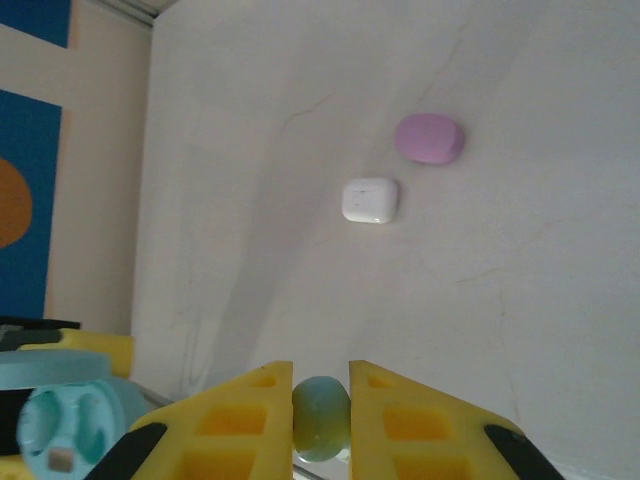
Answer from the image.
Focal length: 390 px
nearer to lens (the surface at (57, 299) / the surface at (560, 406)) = the surface at (560, 406)
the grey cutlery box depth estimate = no grey cutlery box in this image
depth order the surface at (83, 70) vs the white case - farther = the surface at (83, 70)
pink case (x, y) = (429, 138)
